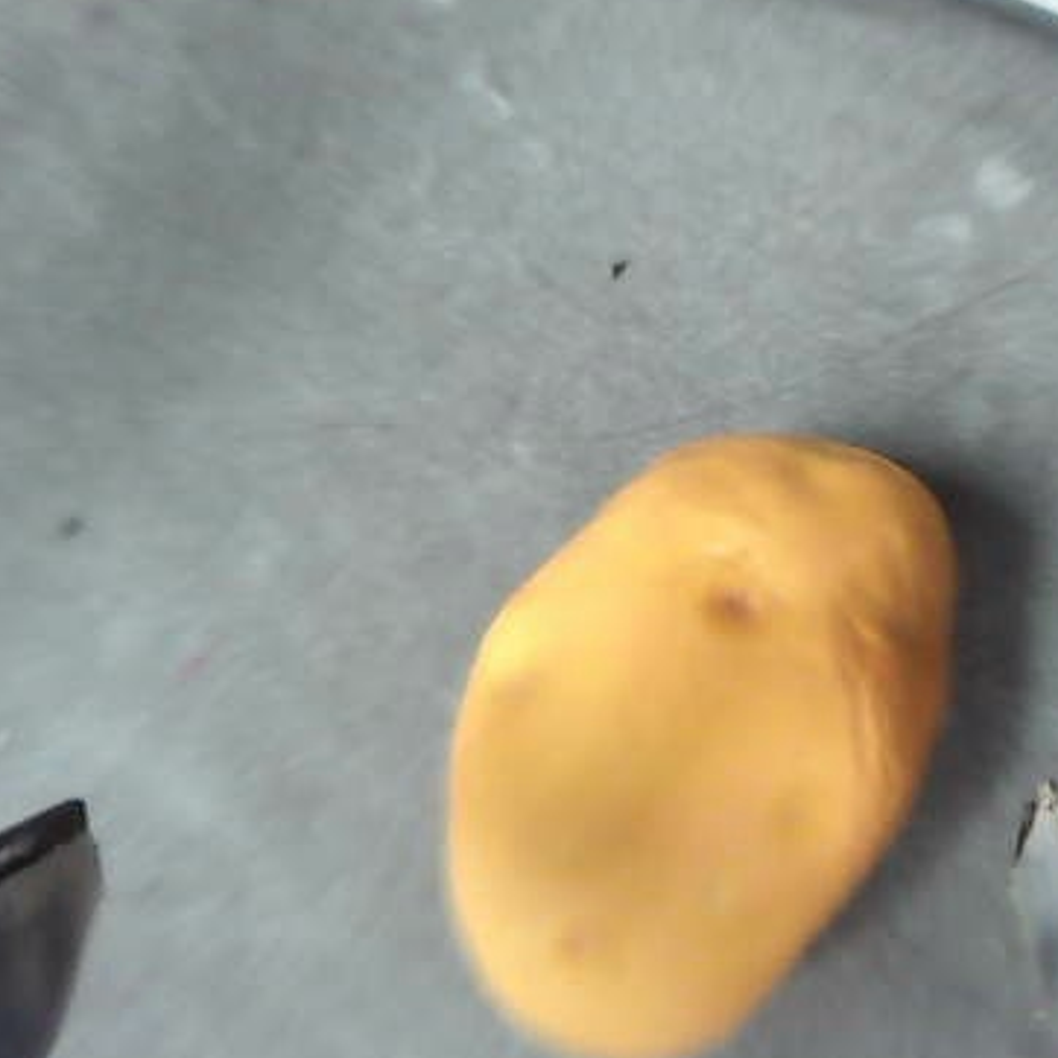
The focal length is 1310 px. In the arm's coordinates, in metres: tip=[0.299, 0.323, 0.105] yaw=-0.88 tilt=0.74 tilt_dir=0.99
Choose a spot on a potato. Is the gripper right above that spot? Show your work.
Potato: at (705, 735)
Going straight down, the gripper lands at: (632, 879)
Offset right in the picture ≈ 0.010 m
Offset up in the picture ≈ 0.017 m
Picture right, in the arm's axes = (cos(yaw), sin(yaw)) = (cos(-0.88), sin(-0.88)) = (0.637, -0.771)
Picture up, in the arm's axes = (-sin(yaw), cos(yaw)) = (0.771, 0.637)
Move = offset right × picture right + offset up × picture up = 0.010 × (0.637, -0.771) + 0.017 × (0.771, 0.637) = (0.019, 0.003) m
Target = tip + move = (0.299, 0.323) + (0.019, 0.003) = (0.318, 0.326) m
Distance to move = √(0.019² + 0.003²) = 0.019 m
Lined up (within 0.02 m)? 0.019 < 0.02, so yes
